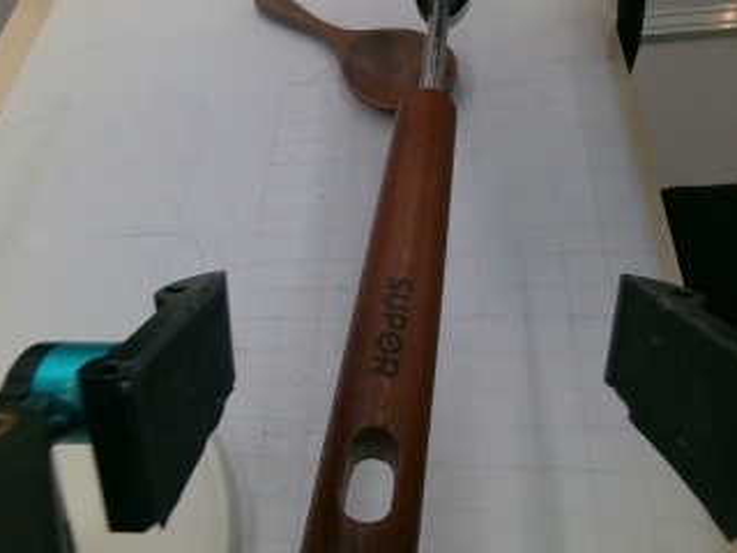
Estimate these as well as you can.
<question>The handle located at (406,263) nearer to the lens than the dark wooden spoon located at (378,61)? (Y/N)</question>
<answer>Y.</answer>
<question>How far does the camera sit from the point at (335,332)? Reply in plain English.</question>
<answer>Depth: 11.4 inches.</answer>
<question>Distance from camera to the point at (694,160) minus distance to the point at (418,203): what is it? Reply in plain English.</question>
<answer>Something like 36.6 inches.</answer>
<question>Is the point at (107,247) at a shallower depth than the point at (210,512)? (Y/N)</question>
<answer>N.</answer>
